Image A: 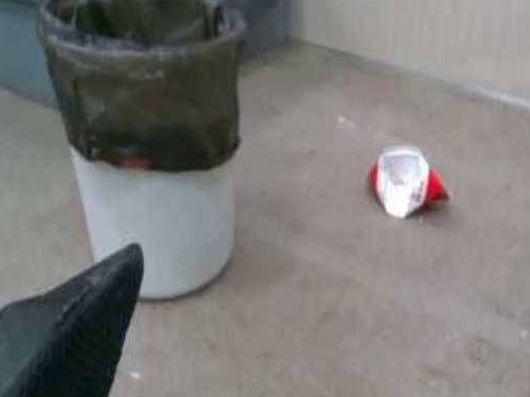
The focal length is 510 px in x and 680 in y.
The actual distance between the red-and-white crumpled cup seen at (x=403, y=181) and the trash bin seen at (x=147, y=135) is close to 0.47 m.
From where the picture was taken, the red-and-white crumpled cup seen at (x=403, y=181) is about 0.86 m away.
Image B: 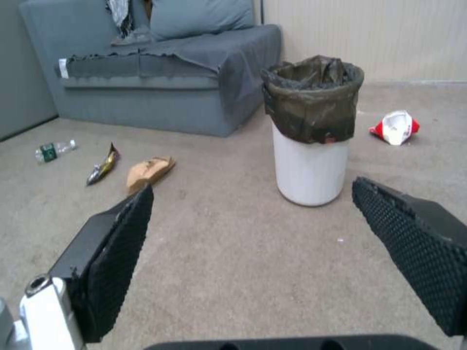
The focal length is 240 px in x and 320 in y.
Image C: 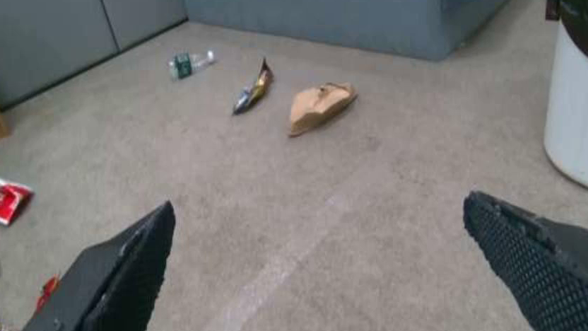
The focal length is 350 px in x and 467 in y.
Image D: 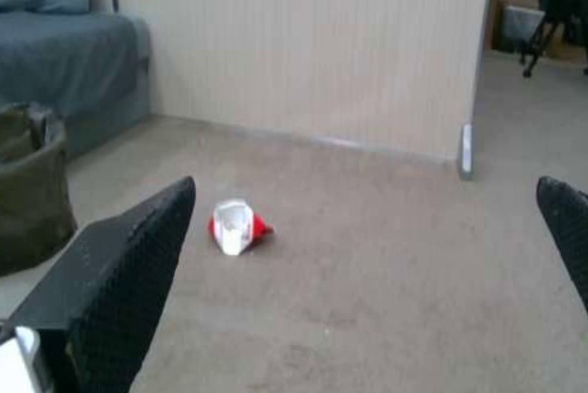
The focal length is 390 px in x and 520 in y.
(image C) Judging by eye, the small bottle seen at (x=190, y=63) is 1.24 m from the camera.
